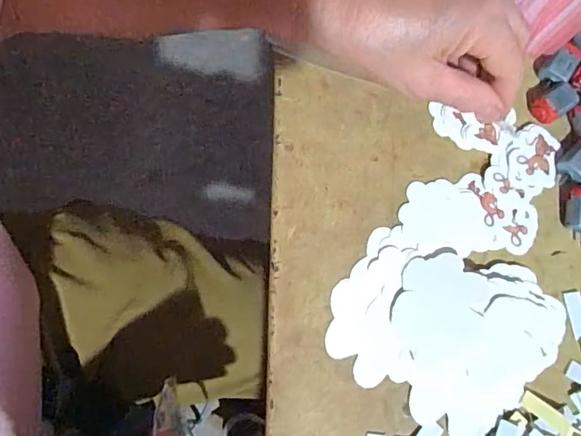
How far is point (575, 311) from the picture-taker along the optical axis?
0.285 meters

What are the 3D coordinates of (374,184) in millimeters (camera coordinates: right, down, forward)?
(55, -22, 306)

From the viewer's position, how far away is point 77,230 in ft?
1.351

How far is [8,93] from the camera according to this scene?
1100 millimetres

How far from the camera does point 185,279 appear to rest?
399mm

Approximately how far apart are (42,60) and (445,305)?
3.779 ft

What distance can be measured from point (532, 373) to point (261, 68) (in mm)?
1026

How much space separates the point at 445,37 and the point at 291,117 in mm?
112

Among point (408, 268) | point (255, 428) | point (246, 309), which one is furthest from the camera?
point (255, 428)

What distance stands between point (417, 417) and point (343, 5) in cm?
23.1

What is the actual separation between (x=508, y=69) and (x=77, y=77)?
1.112 m

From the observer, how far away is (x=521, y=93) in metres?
0.324

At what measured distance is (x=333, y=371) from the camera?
0.278 m

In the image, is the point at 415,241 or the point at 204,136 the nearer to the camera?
the point at 415,241

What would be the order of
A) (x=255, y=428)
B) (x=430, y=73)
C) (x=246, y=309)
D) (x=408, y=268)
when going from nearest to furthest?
(x=430, y=73)
(x=408, y=268)
(x=246, y=309)
(x=255, y=428)

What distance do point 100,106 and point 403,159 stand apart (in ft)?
3.298

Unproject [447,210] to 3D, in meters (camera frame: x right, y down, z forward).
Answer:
(0.102, -0.005, 0.300)

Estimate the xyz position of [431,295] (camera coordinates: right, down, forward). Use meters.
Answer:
(0.086, 0.047, 0.282)

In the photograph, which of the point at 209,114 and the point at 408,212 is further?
the point at 209,114

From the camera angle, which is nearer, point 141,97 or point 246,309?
point 246,309

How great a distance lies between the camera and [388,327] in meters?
0.284

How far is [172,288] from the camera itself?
0.396 metres

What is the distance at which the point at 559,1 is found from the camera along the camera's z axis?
317 mm
